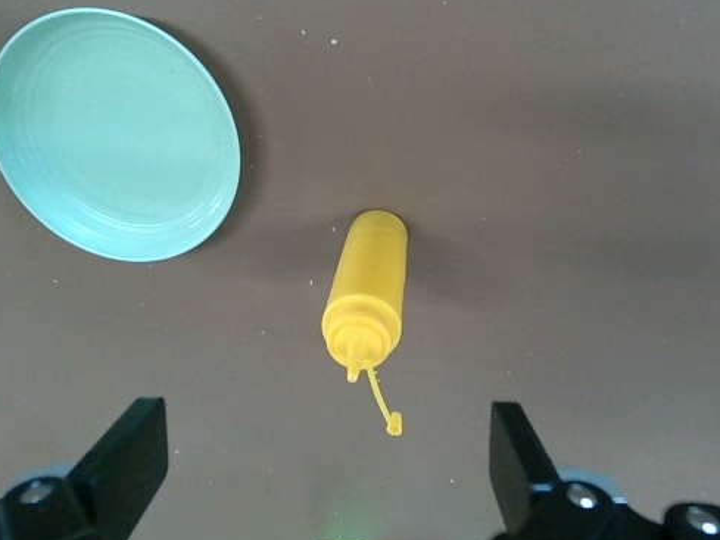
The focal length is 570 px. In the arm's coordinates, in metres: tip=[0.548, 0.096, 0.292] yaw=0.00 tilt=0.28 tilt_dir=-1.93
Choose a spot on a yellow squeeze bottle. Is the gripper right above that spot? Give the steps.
Yellow squeeze bottle: pixel (365, 297)
Going straight down, the gripper lands at: (392, 144)
Offset right in the image: about -0.008 m
Offset up in the image: about -0.056 m
Image right, in the arm's axes = (cos(yaw), sin(yaw)) = (cos(0.00), sin(0.00)) = (1.000, 0.000)
Image up, in the arm's axes = (-sin(yaw), cos(yaw)) = (0.000, 1.000)
Move = offset right * image right + offset up * image up = -0.008 * (1.000, 0.000) + (-0.056) * (0.000, 1.000) = (-0.008, -0.056) m
New position = tip + move = (0.548, 0.096) + (-0.008, -0.056) = (0.540, 0.040) m
Distance to move = sqrt((-0.008)^2 + (-0.056)^2) = 0.057 m
Lined up (within 0.02 m)? 0.057 >= 0.02, so no
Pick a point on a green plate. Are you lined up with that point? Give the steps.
Green plate: pixel (111, 124)
Going straight down, the gripper lands at: (392, 144)
Offset right in the image: about -0.223 m
Offset up in the image: about 0.013 m
Image right, in the arm's axes = (cos(yaw), sin(yaw)) = (cos(0.00), sin(0.00)) = (1.000, 0.000)
Image up, in the arm's axes = (-sin(yaw), cos(yaw)) = (0.000, 1.000)
Move = offset right * image right + offset up * image up = -0.223 * (1.000, 0.000) + 0.013 * (0.000, 1.000) = (-0.223, 0.013) m
New position = tip + move = (0.548, 0.096) + (-0.223, 0.013) = (0.325, 0.109) m
Distance to move = sqrt((-0.223)^2 + 0.013^2) = 0.223 m
Lined up (within 0.02 m)? 0.223 >= 0.02, so no
